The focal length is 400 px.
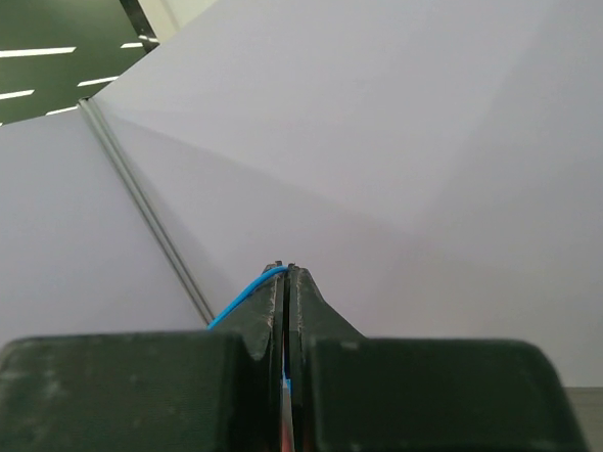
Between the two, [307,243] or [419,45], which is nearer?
[419,45]

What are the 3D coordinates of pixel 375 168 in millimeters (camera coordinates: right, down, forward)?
(136, -106, 737)

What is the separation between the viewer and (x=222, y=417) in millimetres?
37

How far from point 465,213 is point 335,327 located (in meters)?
0.679

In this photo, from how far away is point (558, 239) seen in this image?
656 millimetres

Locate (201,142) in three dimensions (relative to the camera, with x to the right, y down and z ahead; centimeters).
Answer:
(-22.1, -18.4, 88.4)

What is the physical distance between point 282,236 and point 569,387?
639 mm

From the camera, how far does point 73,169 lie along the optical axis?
36.13 inches

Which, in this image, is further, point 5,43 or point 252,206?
point 5,43

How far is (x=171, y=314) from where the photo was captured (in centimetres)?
104.4

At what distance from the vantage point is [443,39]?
600 millimetres

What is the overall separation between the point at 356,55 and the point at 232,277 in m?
0.624

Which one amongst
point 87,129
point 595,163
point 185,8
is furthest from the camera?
point 185,8

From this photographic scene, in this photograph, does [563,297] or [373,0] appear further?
[563,297]

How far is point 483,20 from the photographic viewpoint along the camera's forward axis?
568 mm

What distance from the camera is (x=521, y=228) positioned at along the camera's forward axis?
26.48 inches

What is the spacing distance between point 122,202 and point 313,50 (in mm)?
615

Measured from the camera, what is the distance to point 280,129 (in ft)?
2.577

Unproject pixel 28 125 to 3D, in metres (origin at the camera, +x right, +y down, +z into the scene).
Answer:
(-0.598, -0.220, 0.859)

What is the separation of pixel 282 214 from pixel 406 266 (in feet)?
0.927

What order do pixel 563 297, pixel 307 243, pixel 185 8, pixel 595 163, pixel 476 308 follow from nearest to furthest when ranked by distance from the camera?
pixel 595 163
pixel 563 297
pixel 476 308
pixel 307 243
pixel 185 8

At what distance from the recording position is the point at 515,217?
670 millimetres

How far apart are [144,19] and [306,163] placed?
2845mm
